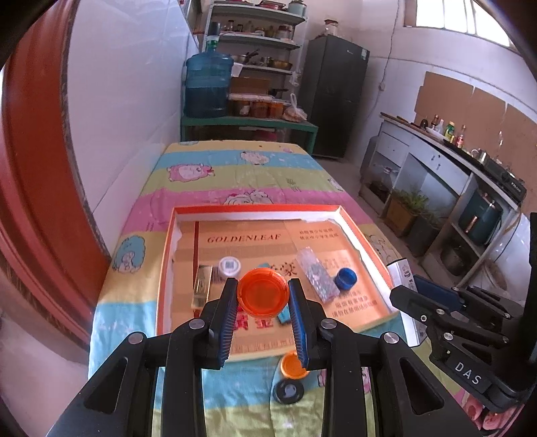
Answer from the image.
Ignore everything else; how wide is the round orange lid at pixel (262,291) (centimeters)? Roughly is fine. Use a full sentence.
The round orange lid at pixel (262,291) measures 3 cm across.
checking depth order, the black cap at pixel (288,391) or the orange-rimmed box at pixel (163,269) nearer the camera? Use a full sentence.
Between the orange-rimmed box at pixel (163,269) and the black cap at pixel (288,391), the nearer to the camera turns out to be the black cap.
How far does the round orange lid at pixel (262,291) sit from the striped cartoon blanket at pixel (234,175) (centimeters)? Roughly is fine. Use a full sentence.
Going straight from the striped cartoon blanket at pixel (234,175) to the round orange lid at pixel (262,291) covers 41 cm.
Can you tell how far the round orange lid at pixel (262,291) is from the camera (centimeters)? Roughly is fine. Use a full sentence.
Seen from the camera, the round orange lid at pixel (262,291) lies at a depth of 12 cm.
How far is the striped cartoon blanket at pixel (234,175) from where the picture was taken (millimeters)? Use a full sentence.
The striped cartoon blanket at pixel (234,175) lies at roughly 483 mm from the camera.
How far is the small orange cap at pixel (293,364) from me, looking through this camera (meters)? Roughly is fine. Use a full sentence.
In this image, the depth of the small orange cap at pixel (293,364) is roughly 0.18 m.
